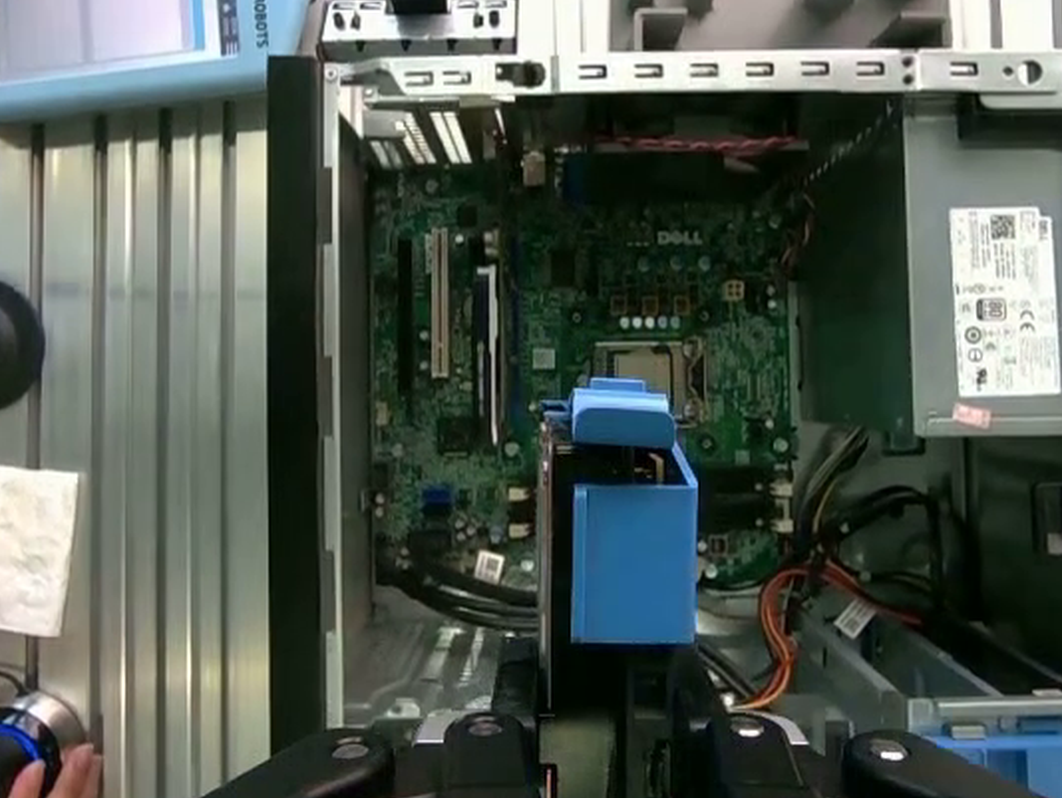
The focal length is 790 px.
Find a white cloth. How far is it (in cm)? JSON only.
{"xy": [8, 588], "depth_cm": 46.6}
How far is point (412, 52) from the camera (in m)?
0.35
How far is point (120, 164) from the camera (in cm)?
47.9
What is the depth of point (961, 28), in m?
0.49
